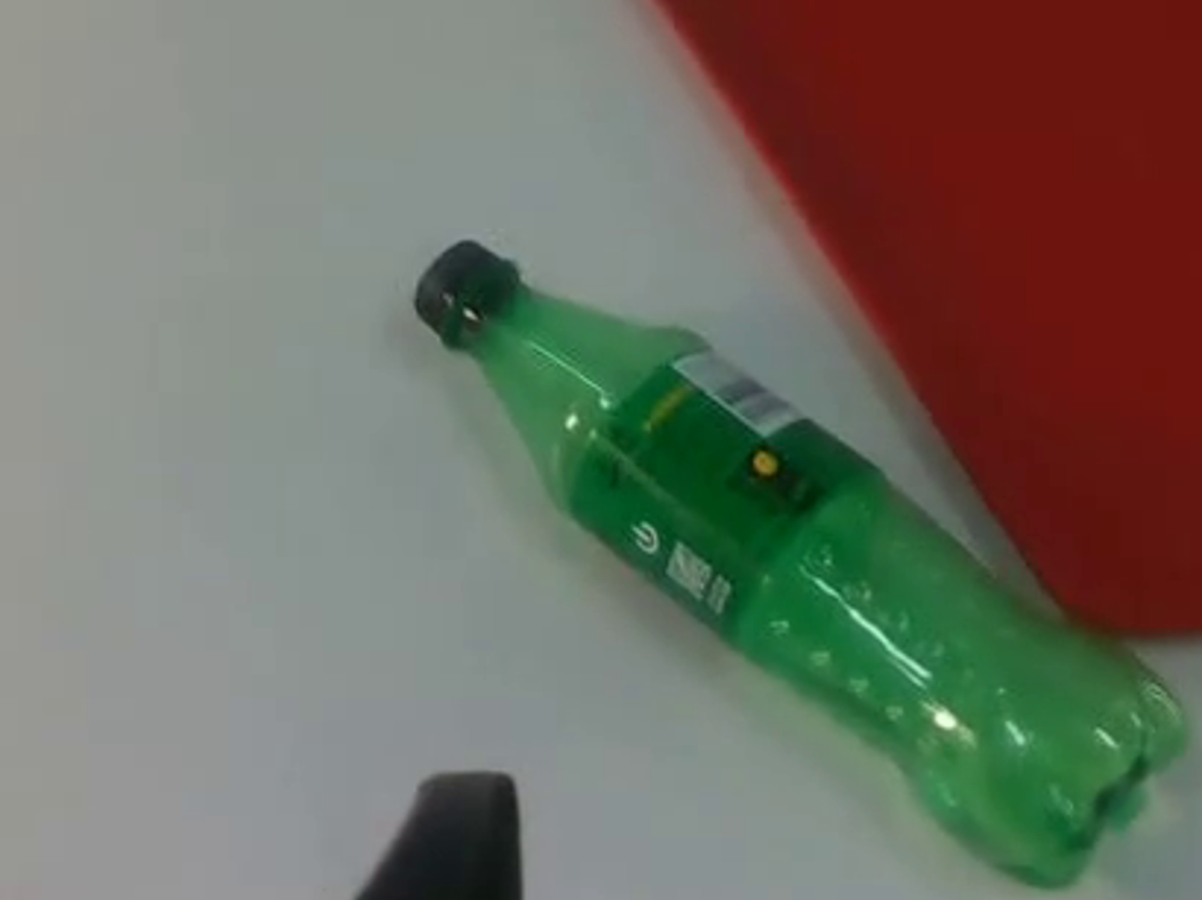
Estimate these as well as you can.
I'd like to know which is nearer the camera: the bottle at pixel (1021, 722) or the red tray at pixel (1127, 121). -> Pretty sure it's the bottle.
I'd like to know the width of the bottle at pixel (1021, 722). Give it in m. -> It's about 0.058m across.
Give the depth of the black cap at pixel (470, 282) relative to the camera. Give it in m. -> Somewhere near 0.518m.
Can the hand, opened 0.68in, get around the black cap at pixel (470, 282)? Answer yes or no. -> no
